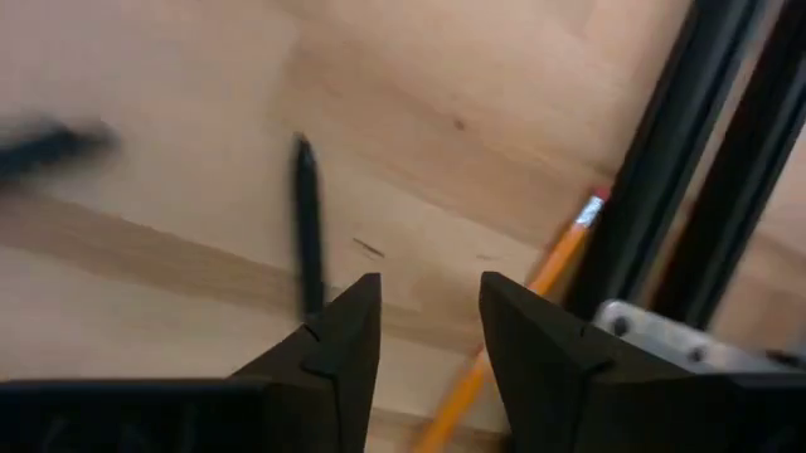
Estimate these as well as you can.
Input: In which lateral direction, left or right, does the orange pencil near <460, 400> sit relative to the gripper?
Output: Right, no doubt.
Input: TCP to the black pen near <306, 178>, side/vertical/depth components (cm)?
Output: It's 4.3 centimeters to the left, 2.1 centimeters up and 4.4 centimeters forward.
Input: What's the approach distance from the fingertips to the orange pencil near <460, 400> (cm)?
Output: Roughly 5.0 centimeters.
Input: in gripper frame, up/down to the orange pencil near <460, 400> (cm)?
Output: 8.4 centimeters down in the tool frame.
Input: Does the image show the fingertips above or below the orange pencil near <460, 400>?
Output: The fingertips appear above the orange pencil near <460, 400> in the image.
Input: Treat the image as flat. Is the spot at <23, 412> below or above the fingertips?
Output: The spot at <23, 412> appears below the fingertips in the image.
